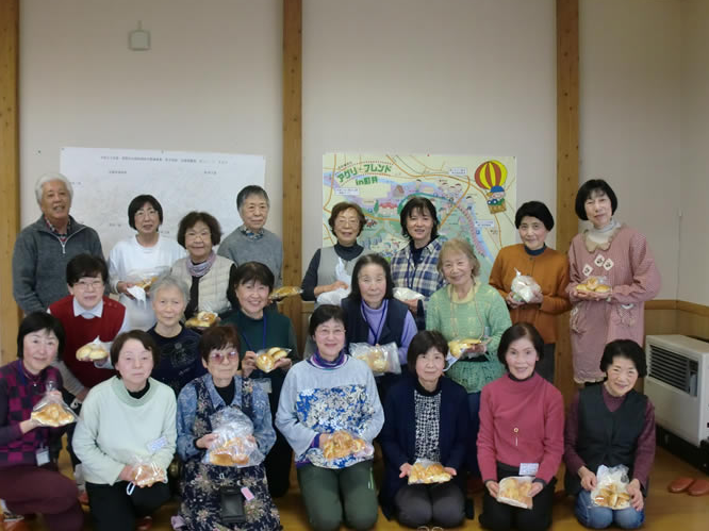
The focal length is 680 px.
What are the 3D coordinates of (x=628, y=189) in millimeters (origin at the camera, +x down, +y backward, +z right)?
(-559, -4974, 2028)

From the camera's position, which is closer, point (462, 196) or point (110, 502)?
point (110, 502)

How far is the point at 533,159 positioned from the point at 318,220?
1631 mm

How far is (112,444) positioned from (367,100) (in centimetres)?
291

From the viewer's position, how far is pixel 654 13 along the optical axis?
494cm

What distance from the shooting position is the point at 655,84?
16.3ft

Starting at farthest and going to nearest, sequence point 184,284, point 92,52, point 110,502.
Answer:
point 92,52, point 184,284, point 110,502

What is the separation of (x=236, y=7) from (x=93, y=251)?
1.99 m

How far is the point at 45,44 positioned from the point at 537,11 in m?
3.47

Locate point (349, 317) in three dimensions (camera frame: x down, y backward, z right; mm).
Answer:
(274, -3553, -25)

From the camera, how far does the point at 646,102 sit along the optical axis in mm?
4962

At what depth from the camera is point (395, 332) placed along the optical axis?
3.54 m

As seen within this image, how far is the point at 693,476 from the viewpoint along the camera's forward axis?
392cm

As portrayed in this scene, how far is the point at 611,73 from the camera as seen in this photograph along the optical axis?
4.94 meters

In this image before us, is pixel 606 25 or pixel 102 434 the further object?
pixel 606 25

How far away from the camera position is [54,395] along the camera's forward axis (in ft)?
10.0

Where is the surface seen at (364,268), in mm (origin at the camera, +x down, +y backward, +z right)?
(17, -3482, 52)

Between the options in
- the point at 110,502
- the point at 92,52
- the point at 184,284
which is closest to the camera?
the point at 110,502

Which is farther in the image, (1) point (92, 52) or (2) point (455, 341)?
(1) point (92, 52)

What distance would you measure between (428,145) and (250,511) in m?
2.85

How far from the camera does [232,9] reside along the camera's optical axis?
15.6 ft

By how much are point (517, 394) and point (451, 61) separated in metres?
2.65

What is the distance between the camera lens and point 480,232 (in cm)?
492
